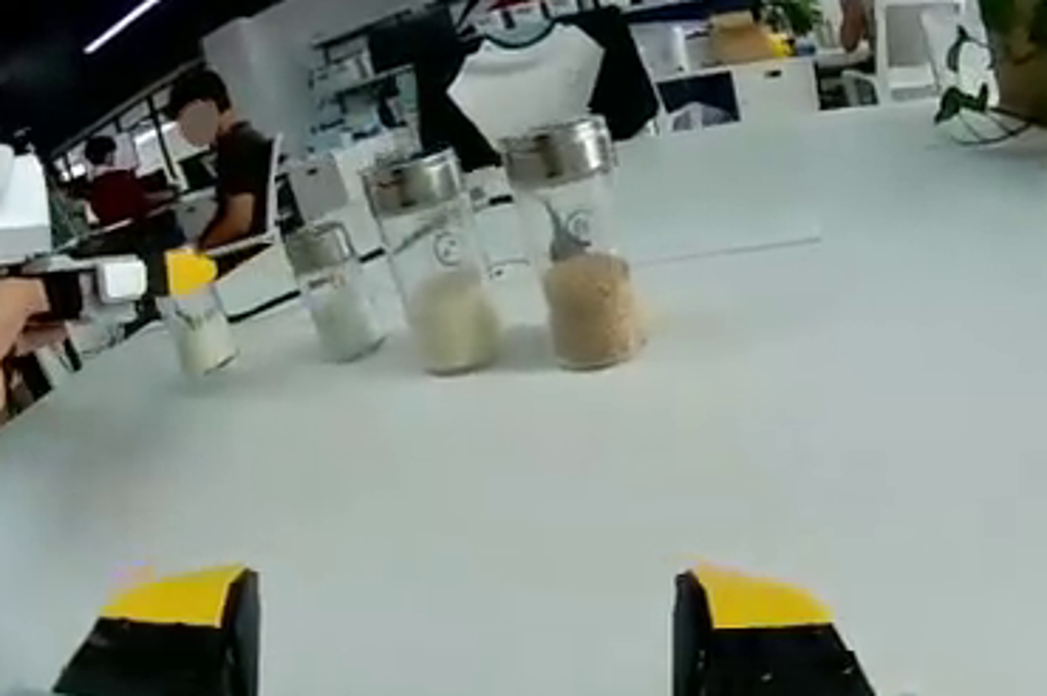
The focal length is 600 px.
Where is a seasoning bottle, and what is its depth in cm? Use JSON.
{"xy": [564, 162], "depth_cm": 27.5}
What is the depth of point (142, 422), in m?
0.412
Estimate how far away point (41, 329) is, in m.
0.309
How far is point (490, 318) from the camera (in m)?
0.348
